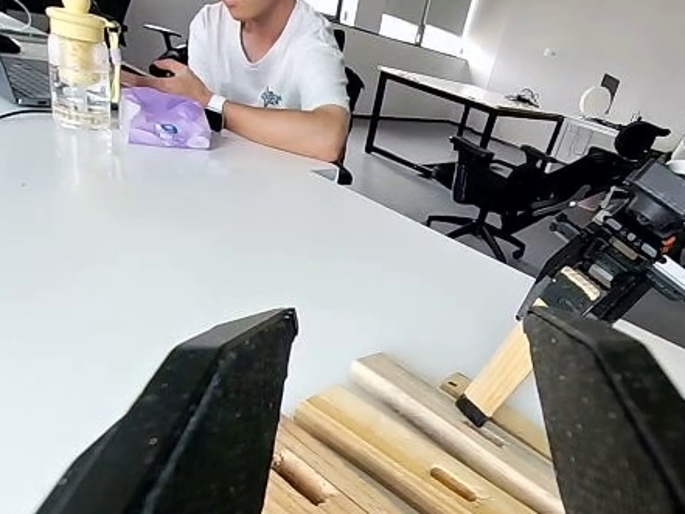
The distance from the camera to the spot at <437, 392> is 33.3 cm.
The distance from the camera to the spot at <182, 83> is 92.7 cm.
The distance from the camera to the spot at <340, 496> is 23.7 cm.
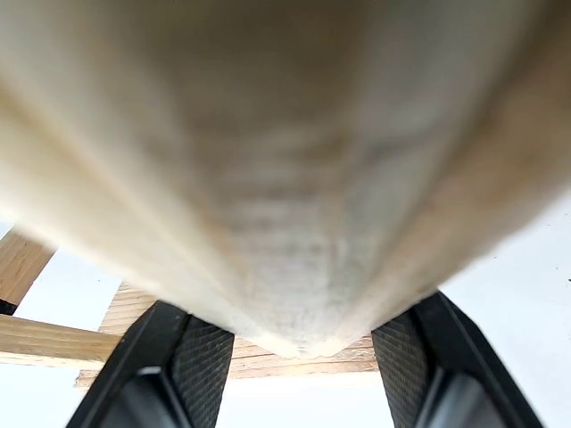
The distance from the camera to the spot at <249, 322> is 6.9 cm.
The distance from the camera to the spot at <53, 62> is 3.4 cm.
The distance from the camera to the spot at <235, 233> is 4.8 cm.
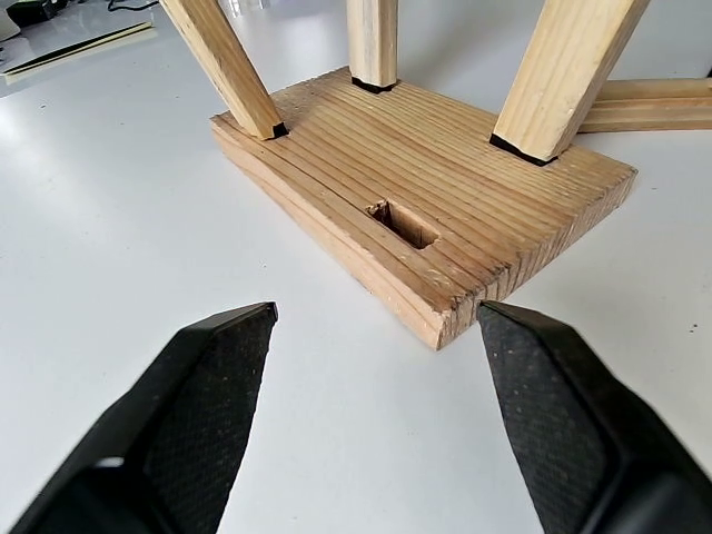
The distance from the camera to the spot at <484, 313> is 9.6 cm.
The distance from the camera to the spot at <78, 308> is 18.2 cm.
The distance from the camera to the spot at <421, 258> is 15.0 cm.
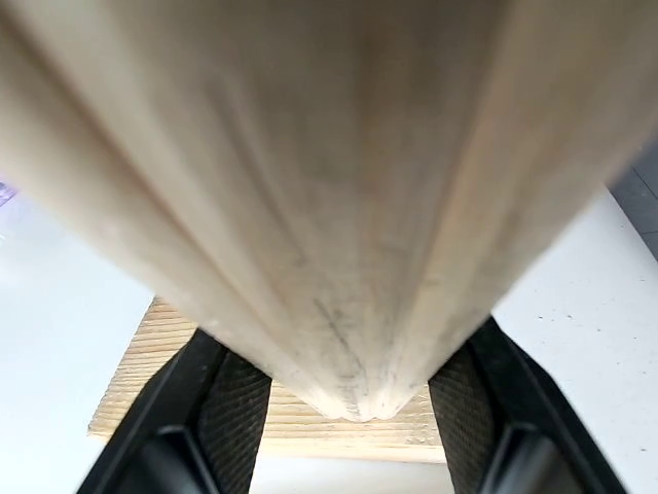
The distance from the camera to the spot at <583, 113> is 3.4 cm.
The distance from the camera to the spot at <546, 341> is 19.1 cm.
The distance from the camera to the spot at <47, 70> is 3.2 cm.
